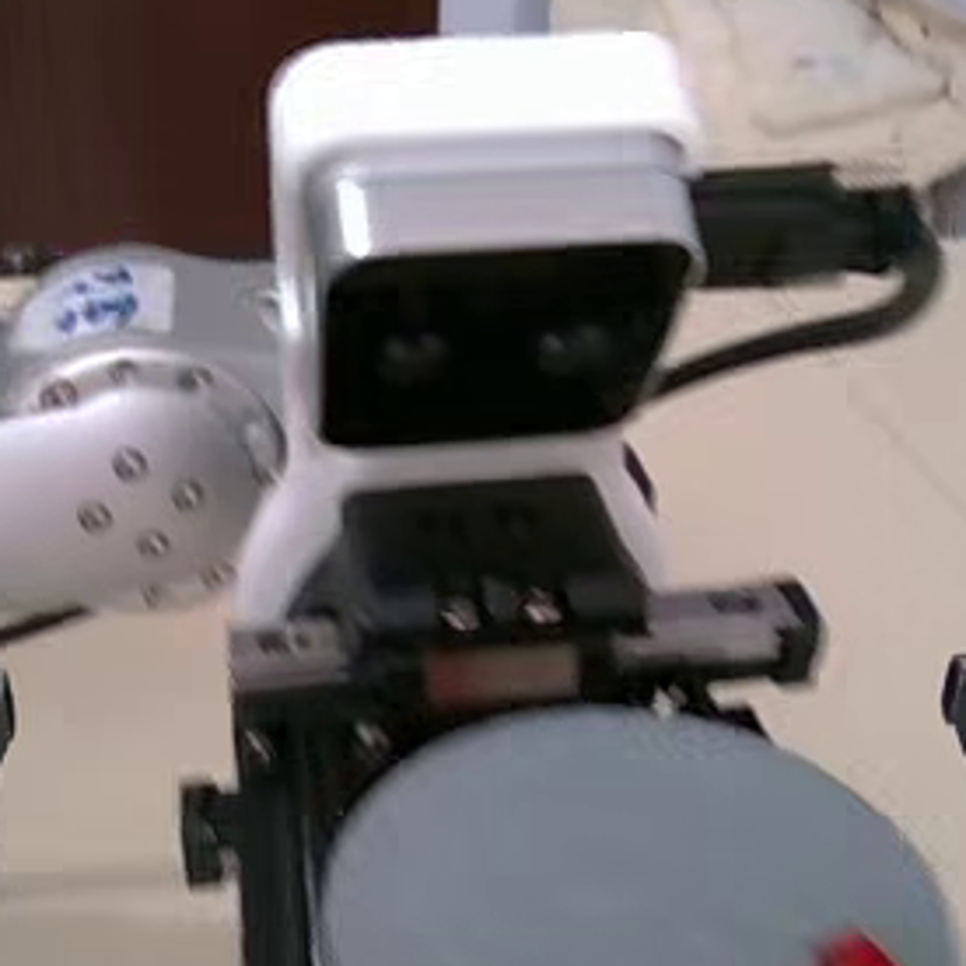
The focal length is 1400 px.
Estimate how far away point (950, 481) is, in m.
0.549
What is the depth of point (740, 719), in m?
0.175
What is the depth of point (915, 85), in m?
1.190
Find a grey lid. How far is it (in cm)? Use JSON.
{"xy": [589, 897], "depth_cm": 9.8}
